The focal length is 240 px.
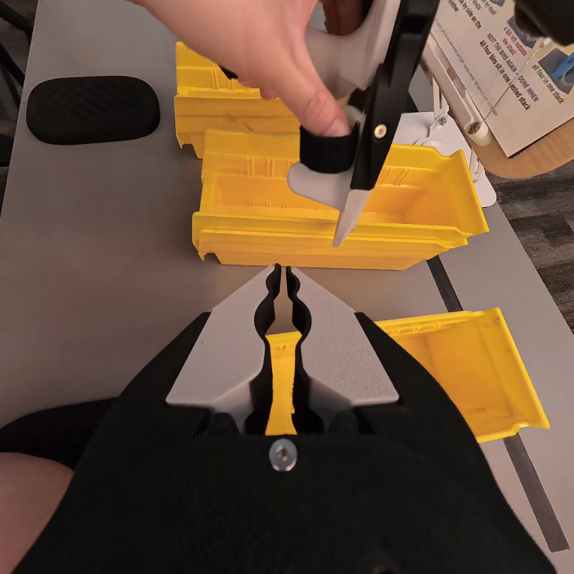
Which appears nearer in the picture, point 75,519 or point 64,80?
point 75,519

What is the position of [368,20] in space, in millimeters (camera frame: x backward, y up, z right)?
(-127, 141, 43)

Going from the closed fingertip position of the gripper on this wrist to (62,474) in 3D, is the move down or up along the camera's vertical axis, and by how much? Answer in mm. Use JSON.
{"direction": "down", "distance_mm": 180}

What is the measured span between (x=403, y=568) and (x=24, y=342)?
396 mm

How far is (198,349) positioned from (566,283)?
1901mm

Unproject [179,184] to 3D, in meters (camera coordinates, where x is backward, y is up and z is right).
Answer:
(-0.365, 0.156, -0.164)

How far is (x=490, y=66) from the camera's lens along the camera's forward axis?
0.26 meters

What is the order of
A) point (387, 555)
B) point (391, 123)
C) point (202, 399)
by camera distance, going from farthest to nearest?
point (391, 123) → point (202, 399) → point (387, 555)

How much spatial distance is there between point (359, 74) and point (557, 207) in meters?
2.08

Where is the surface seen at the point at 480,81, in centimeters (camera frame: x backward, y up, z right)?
(-26.8, 22.8, 21.6)

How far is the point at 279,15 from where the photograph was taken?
10.9 cm

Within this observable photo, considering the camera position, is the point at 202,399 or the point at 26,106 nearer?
the point at 202,399

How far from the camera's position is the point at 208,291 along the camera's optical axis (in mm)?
317

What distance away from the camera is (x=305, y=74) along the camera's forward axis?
122 mm

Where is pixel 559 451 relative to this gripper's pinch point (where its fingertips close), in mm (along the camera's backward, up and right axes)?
(-143, -216, 337)

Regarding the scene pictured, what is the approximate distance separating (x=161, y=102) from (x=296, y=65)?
422 mm

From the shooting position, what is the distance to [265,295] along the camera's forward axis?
10.5cm

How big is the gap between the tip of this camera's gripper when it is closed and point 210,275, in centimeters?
19.8

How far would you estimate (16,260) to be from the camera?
30.3 centimetres

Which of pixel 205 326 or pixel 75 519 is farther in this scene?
pixel 205 326

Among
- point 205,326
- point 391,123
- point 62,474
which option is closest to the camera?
point 205,326

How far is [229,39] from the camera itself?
111 millimetres

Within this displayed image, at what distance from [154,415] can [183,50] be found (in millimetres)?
450

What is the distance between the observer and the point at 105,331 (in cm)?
28.7

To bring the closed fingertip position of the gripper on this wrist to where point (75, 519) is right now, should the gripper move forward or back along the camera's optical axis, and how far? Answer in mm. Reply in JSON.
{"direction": "back", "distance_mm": 108}

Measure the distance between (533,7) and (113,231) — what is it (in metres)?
0.41

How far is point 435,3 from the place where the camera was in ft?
0.33
